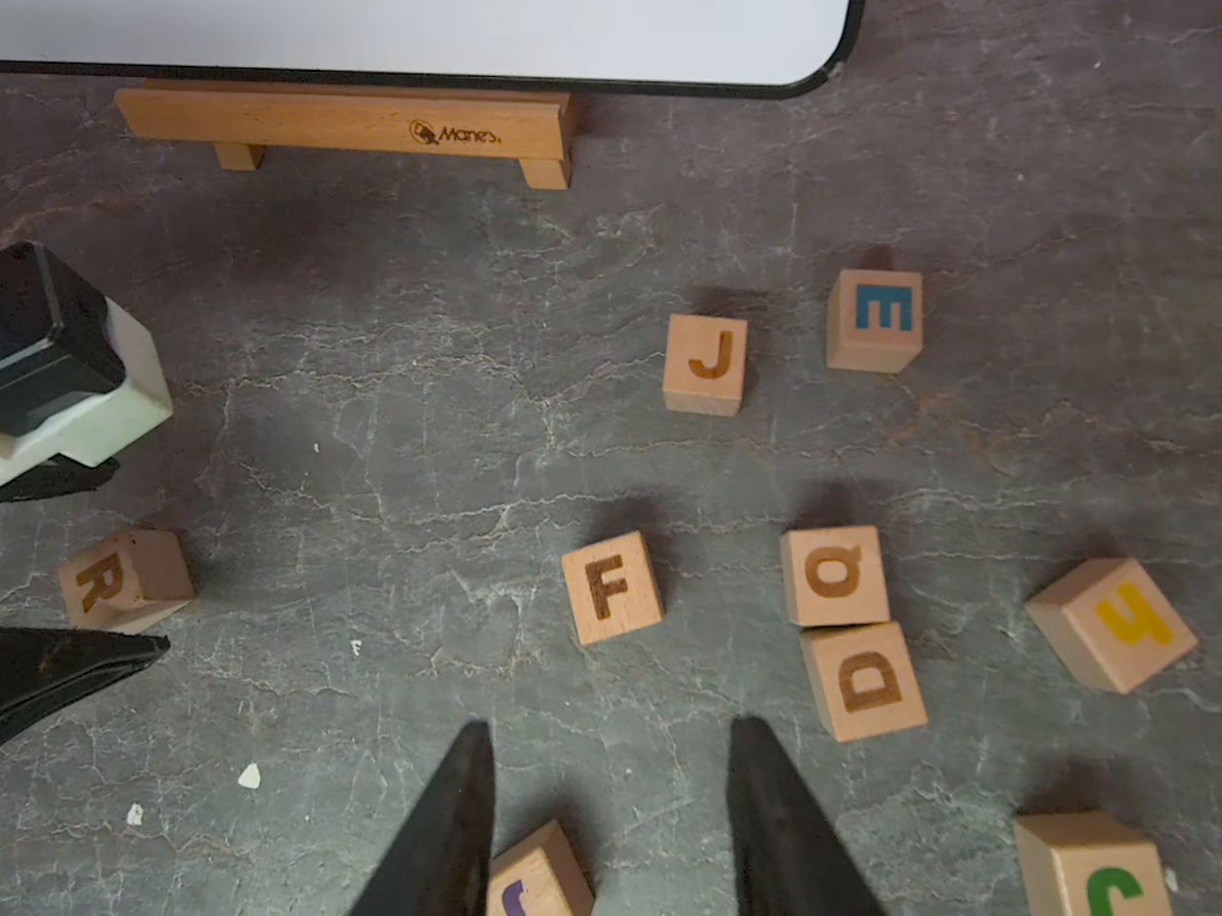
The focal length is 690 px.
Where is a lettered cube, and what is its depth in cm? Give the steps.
Pixel: (1091, 868)
Edges: (1029, 907), (1163, 877)
Span in pixels = √((1163 - 1029)² + (907 - 877)²) = 137 px
Real span ≈ 3.9 cm
Depth = focal length × real span / span in pixels = 690 × 3.9 / 137 = 19.6 cm
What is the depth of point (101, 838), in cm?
27.0
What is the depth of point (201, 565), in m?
0.293
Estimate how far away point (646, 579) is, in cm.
24.1
